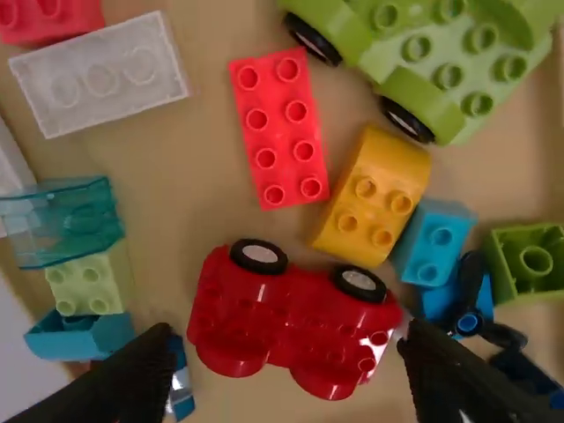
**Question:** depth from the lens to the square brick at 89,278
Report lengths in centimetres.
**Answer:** Its depth is about 16.0 cm.

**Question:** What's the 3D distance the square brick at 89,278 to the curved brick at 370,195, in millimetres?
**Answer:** Around 134 mm, point to point.

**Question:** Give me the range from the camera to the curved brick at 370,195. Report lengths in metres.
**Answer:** Around 0.142 m.

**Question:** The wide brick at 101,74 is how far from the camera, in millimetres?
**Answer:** 137 mm, roughly.

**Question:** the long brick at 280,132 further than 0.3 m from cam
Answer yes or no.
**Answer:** No

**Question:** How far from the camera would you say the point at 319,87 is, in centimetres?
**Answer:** Depth: 14.8 cm.

